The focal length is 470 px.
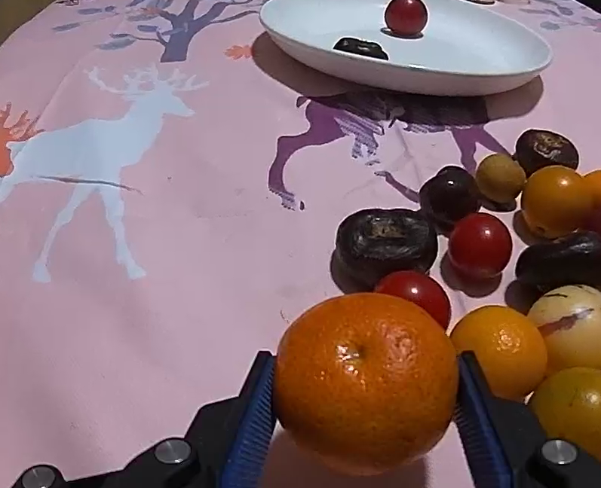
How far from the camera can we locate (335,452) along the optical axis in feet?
0.321

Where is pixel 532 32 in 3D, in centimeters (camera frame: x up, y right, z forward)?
(20.5, 21.4, 37.0)

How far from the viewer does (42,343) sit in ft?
0.556

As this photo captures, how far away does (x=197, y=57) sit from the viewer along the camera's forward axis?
373 millimetres

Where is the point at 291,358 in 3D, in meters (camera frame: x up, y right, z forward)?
(-0.027, -0.002, 0.106)

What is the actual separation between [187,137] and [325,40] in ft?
0.598

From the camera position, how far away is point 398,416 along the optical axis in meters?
0.095

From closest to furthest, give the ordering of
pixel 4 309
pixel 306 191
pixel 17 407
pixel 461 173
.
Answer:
pixel 17 407
pixel 4 309
pixel 461 173
pixel 306 191

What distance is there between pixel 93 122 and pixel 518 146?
279 millimetres

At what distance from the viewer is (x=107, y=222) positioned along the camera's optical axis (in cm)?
22.2

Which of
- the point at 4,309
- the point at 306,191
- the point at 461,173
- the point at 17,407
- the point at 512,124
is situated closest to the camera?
the point at 17,407

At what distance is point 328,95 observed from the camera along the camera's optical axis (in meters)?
0.320

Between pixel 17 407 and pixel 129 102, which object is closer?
pixel 17 407

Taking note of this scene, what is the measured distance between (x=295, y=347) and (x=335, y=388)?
1.5cm

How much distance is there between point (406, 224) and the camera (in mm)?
194

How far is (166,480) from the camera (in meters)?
0.071

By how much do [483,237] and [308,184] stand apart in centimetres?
9.9

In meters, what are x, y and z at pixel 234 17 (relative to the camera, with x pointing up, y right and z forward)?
(0.237, -0.075, 0.445)

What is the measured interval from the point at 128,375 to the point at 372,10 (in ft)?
1.407

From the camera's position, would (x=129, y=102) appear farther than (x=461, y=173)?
Yes

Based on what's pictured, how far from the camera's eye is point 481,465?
0.081 meters

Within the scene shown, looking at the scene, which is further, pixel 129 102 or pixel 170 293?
pixel 129 102

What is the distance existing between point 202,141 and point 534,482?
10.01 inches
